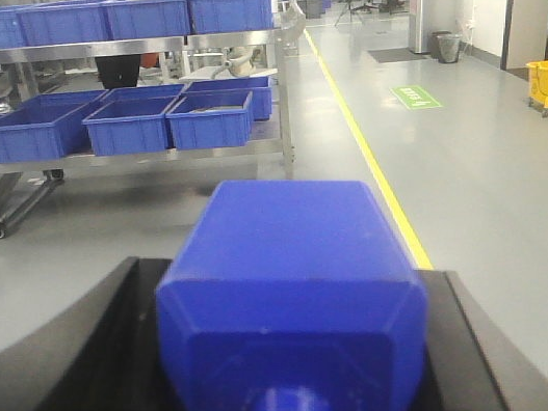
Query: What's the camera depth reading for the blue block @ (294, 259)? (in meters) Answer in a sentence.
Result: Its depth is about 0.08 m.
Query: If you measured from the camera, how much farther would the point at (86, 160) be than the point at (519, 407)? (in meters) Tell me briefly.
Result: Estimated 2.09 m.
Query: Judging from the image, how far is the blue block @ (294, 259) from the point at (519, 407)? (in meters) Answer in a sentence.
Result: It's about 0.04 m.
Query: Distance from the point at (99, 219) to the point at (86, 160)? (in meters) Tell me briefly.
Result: Close to 0.37 m.
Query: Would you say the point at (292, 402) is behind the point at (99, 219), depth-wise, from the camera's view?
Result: no
